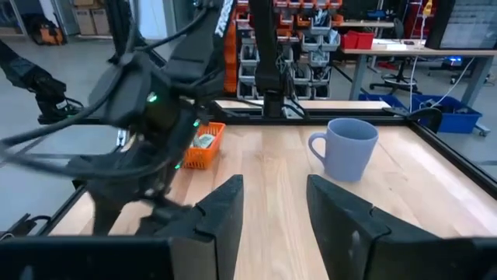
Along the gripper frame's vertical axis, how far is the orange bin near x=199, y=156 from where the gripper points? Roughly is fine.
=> Move 0.14 m down.
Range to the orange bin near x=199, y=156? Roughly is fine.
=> 0.48 m.
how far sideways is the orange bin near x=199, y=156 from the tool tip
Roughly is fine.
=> Just about 0.11 m to the left.
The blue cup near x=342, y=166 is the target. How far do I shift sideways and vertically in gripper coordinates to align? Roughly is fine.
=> The gripper should go 0.16 m to the right and 0.15 m down.
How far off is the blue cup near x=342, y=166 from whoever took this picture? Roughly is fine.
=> 0.45 m or so.
